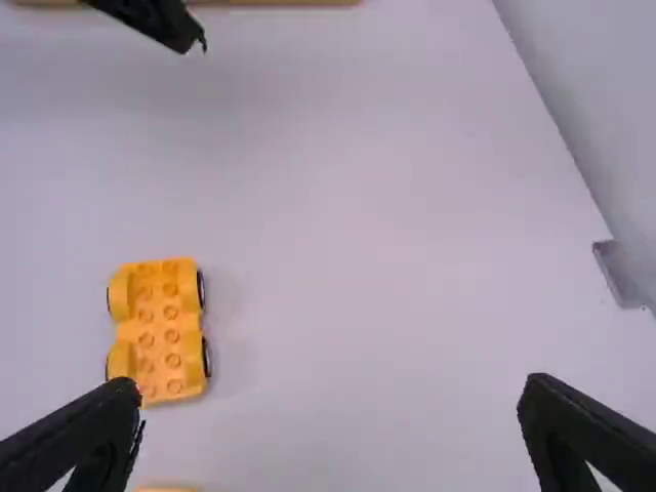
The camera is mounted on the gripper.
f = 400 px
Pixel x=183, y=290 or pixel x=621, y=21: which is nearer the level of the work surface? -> pixel x=183, y=290
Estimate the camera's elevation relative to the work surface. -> 29.9 centimetres
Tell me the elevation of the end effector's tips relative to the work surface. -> 20.0 centimetres
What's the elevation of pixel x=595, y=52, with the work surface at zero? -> 4.2 centimetres
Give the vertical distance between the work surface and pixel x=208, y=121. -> 0.0 centimetres
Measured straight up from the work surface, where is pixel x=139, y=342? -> 2.7 centimetres
